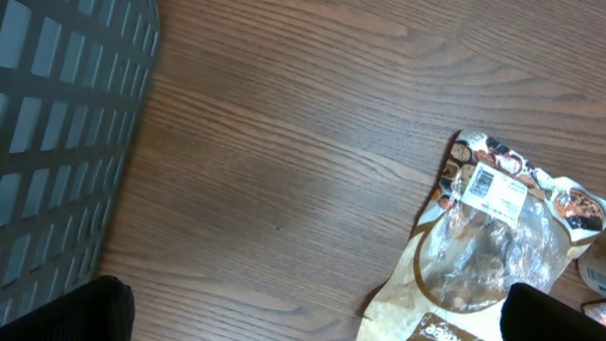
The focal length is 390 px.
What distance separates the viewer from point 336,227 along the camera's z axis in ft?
1.23

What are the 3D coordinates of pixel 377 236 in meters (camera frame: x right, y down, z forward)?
(0.072, 0.063, 0.374)

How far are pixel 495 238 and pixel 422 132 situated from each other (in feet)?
0.38

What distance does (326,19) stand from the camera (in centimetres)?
35.9

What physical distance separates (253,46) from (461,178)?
0.748ft

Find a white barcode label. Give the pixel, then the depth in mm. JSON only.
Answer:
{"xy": [493, 187], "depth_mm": 342}

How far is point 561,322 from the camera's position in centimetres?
7.4

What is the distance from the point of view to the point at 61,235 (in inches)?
10.41

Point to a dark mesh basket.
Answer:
(28, 103)

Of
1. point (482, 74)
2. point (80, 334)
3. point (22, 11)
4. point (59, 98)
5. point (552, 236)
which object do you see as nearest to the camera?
point (80, 334)

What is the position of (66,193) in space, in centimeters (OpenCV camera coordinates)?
(-15.2, 1.5, 25.3)

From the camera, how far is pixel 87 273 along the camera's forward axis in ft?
1.12

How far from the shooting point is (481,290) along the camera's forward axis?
13.32 inches

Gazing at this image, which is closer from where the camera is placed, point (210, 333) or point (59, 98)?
point (59, 98)

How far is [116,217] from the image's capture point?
0.37 m

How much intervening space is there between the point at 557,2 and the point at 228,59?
0.32 meters

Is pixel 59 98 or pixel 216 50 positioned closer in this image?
pixel 59 98

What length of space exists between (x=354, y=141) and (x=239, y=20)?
0.15 m

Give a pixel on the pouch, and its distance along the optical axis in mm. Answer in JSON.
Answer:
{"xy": [493, 247], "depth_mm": 340}

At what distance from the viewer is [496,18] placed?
1.178 ft
